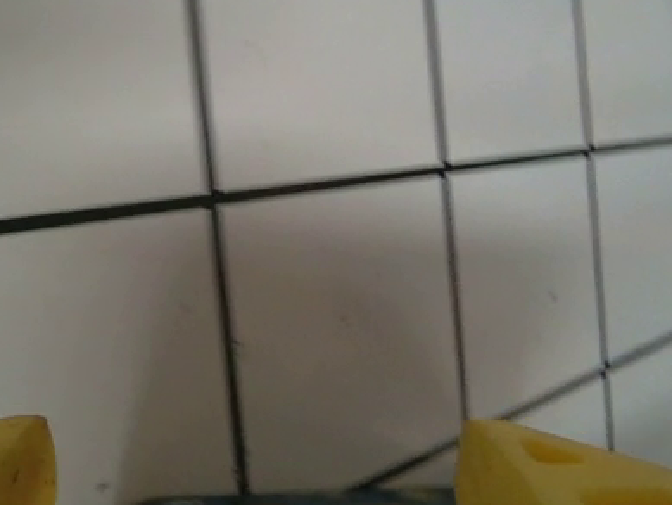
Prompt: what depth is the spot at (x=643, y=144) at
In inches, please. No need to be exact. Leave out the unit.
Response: 14

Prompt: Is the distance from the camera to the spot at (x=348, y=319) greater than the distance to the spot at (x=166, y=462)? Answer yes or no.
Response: yes

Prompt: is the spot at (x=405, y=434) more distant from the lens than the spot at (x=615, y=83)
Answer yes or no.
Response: no

